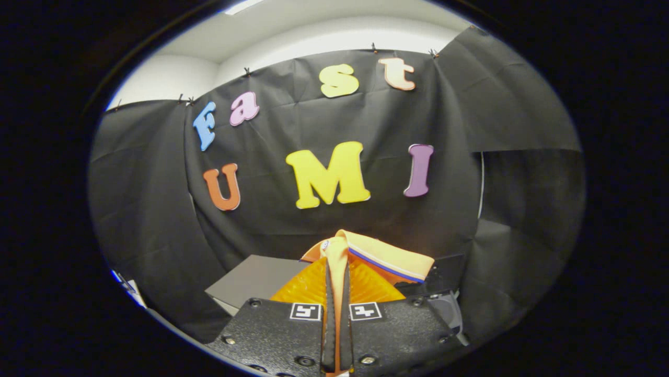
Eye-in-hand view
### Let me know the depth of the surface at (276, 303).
6.4cm.

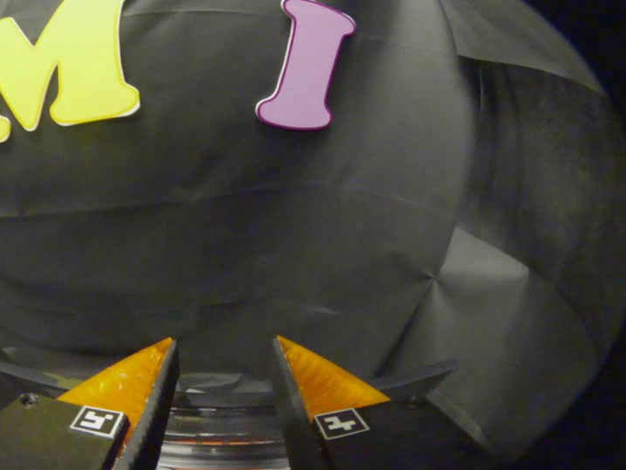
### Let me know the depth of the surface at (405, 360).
61.9cm.

